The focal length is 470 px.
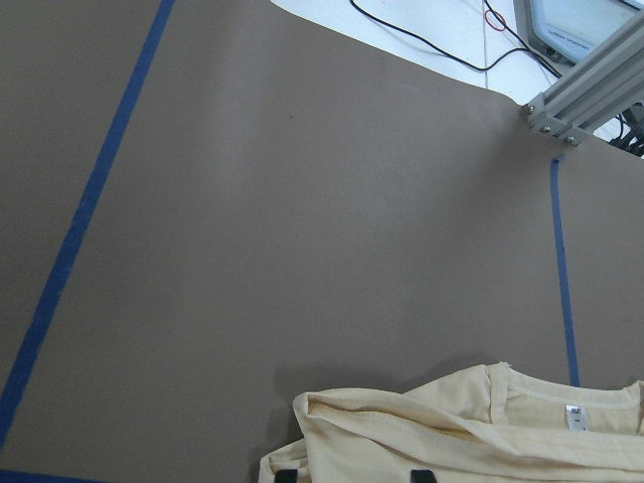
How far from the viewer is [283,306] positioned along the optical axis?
0.32m

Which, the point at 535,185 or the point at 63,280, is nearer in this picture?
the point at 63,280

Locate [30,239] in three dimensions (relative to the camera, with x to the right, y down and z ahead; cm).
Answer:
(-17.6, -0.3, 28.2)

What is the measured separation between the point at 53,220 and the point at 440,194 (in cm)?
29.9

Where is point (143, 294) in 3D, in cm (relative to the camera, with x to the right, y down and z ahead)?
(-11.2, 3.1, 29.4)

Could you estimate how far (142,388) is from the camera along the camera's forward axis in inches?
10.77

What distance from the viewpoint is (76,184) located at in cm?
30.5

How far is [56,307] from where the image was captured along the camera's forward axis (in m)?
0.27

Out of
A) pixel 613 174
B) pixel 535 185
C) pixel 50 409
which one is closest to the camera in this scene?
pixel 50 409

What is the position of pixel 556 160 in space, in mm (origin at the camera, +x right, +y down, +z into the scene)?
(246, -88, 491)

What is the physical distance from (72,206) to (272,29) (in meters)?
0.23

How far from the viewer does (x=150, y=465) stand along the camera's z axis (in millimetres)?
260

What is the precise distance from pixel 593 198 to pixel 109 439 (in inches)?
19.20

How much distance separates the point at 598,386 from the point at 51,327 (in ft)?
1.37

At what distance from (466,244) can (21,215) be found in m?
0.33

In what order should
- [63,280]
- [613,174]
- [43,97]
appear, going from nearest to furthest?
[63,280]
[43,97]
[613,174]

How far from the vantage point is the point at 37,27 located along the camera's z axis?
0.34m

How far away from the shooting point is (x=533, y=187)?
462 millimetres

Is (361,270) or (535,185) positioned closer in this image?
(361,270)

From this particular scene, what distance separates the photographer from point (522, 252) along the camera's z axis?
1.393 ft

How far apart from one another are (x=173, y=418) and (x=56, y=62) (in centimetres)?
25.8

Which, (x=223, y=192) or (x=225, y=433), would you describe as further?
(x=223, y=192)

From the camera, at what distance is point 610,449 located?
36.6cm
